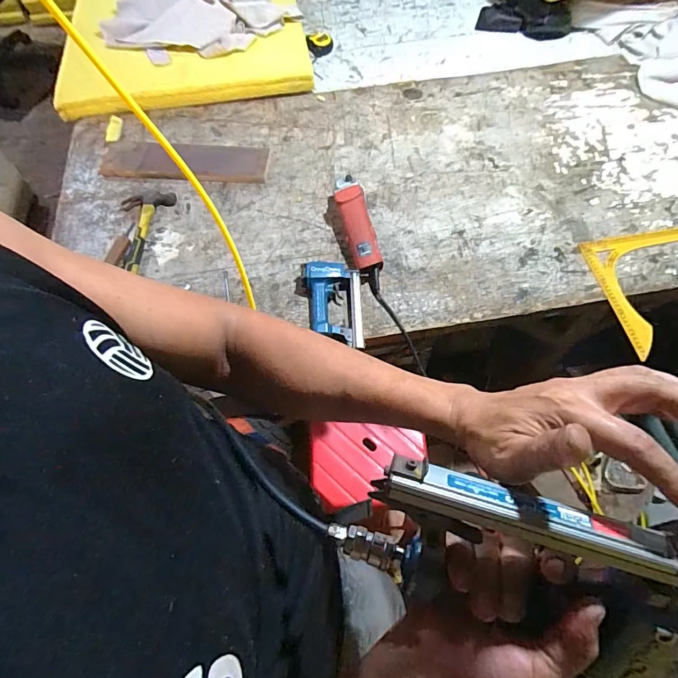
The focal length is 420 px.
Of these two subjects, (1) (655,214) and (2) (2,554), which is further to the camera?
(1) (655,214)

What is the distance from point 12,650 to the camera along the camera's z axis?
153 millimetres

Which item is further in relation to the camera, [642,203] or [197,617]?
[642,203]

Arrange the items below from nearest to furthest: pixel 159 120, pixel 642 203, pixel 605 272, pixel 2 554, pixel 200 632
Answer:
pixel 2 554
pixel 200 632
pixel 605 272
pixel 642 203
pixel 159 120

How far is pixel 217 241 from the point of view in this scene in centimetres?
97.0

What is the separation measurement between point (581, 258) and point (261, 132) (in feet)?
2.884

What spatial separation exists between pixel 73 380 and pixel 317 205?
2.833 ft

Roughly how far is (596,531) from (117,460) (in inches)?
10.87

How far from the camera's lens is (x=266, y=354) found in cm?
38.6

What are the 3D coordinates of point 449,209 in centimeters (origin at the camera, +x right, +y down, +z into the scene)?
(26.7, -31.4, 100.4)

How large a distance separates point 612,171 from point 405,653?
1174 mm

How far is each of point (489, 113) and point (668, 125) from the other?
46.8 centimetres

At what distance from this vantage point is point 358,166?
1086 millimetres

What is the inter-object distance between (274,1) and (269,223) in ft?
2.768

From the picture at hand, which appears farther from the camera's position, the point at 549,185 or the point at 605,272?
the point at 549,185

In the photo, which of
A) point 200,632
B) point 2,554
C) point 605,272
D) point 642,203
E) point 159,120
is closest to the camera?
point 2,554

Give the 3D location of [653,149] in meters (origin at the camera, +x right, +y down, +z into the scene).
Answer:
(0.813, -0.489, 1.073)

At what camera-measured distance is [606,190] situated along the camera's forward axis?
1.014 meters

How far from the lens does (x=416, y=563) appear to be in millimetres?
287

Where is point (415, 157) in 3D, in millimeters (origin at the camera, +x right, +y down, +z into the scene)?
(203, -480, 1100)

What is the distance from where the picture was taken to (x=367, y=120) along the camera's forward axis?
1173 millimetres

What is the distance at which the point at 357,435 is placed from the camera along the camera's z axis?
1011 millimetres

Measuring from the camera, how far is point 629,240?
0.940 meters
